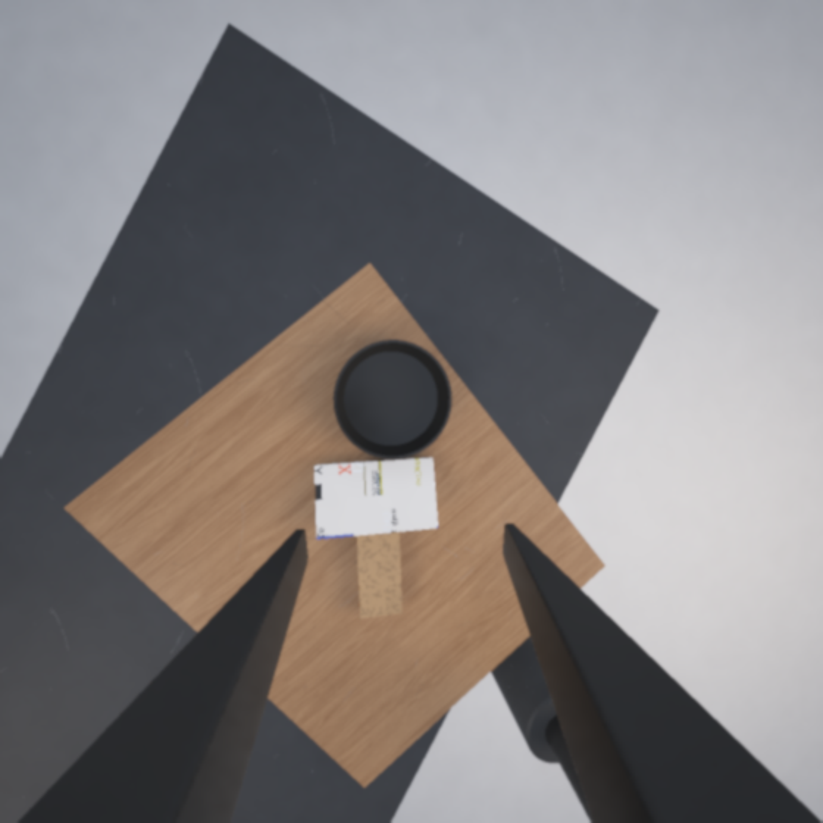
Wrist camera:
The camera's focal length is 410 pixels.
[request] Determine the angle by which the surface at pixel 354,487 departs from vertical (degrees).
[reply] about 77°
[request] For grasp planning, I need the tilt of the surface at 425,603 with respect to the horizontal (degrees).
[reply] about 0°
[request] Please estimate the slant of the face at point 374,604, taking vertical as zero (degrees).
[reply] about 90°
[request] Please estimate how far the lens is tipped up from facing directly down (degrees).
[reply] about 11°
